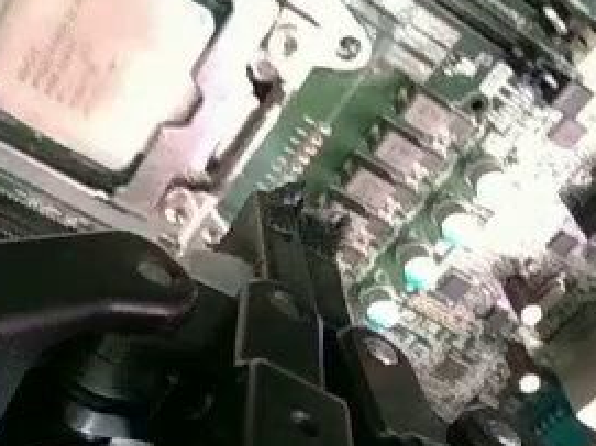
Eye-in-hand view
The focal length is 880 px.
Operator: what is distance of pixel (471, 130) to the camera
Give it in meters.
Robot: 0.204 meters
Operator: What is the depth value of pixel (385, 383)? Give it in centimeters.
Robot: 12.1 centimeters
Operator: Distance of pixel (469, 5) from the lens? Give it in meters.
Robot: 0.187 meters
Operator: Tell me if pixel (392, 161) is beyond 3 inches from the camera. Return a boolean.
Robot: true
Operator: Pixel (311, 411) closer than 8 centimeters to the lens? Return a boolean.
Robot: false
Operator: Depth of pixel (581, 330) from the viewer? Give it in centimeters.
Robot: 22.7 centimeters
